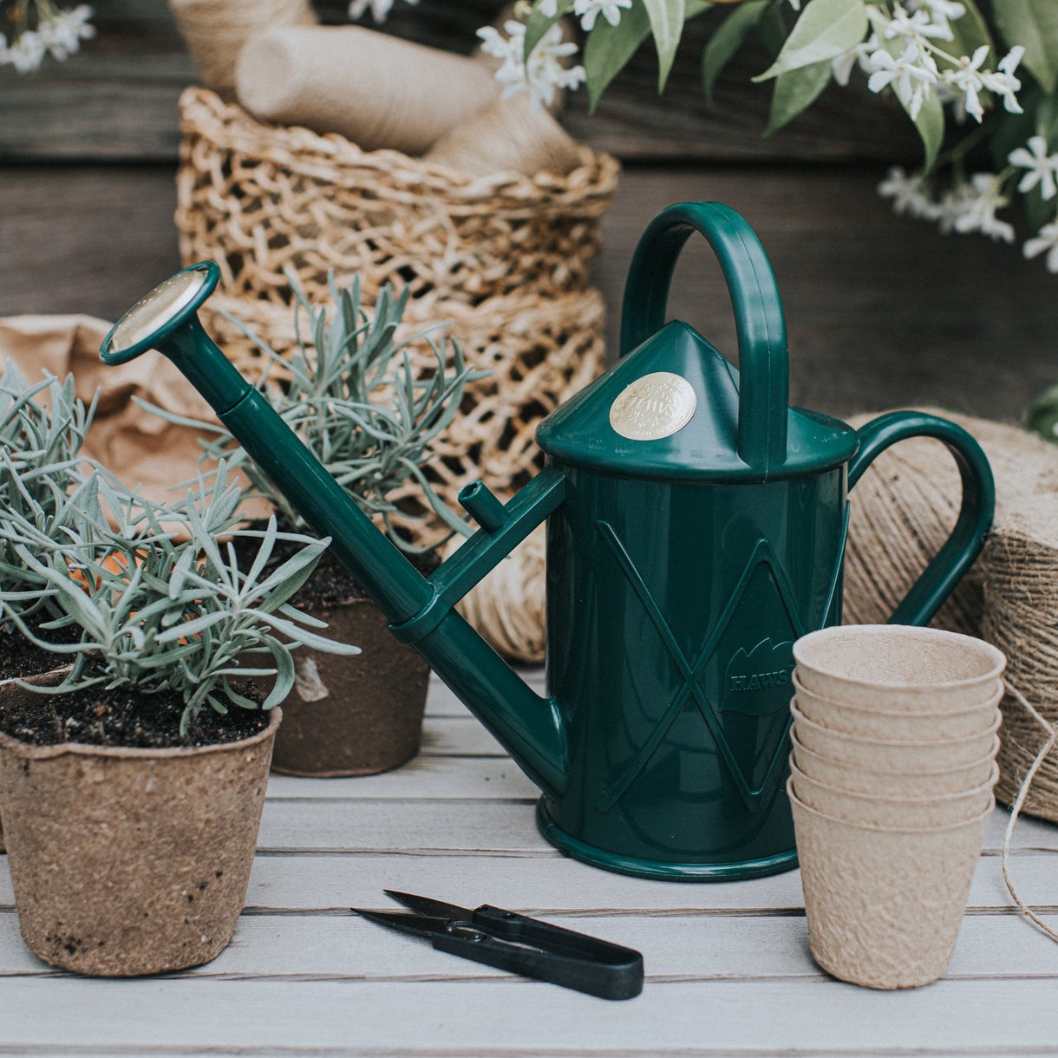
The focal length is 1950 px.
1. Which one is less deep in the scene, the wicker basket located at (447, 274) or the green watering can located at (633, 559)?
The green watering can
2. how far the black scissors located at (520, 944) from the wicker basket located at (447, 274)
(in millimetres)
344mm
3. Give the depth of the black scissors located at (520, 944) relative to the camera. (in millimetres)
653mm
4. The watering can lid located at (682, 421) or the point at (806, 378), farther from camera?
The point at (806, 378)
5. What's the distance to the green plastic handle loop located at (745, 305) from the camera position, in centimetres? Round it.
67cm
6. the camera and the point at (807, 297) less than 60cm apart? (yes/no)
No
